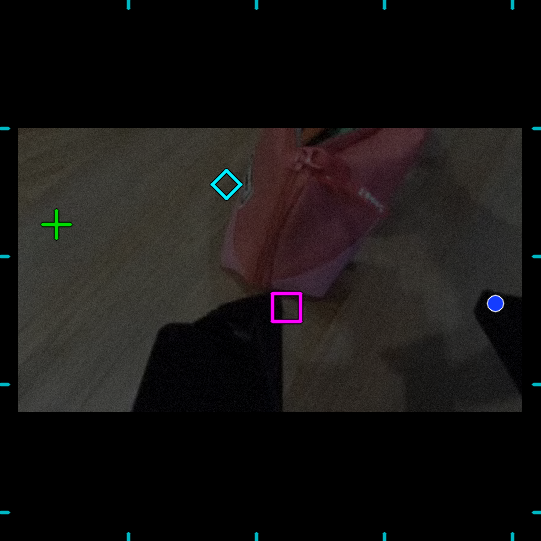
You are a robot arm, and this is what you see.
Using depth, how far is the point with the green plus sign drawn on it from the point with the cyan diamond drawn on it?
about 12.7 cm
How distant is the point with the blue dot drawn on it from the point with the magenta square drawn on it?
about 14.2 cm
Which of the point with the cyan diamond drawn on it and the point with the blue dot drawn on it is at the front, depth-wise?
the point with the blue dot drawn on it
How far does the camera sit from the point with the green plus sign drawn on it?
about 31.5 cm
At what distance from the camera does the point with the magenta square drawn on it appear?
about 29.7 cm
